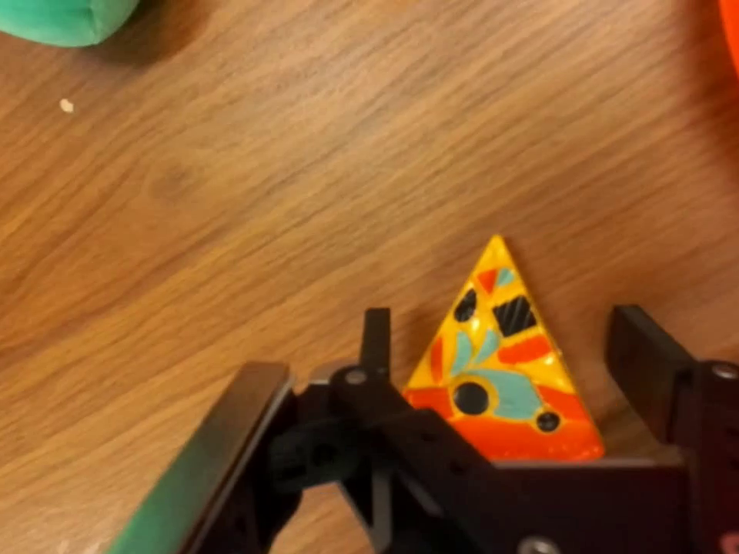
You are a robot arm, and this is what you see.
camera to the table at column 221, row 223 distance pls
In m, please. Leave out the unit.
0.20
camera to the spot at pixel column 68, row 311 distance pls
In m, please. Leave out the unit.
0.22
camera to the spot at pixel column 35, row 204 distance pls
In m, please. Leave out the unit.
0.22
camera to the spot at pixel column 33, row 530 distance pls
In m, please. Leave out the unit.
0.24
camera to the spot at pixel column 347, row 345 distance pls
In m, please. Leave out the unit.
0.19
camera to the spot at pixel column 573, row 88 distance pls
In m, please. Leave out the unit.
0.16
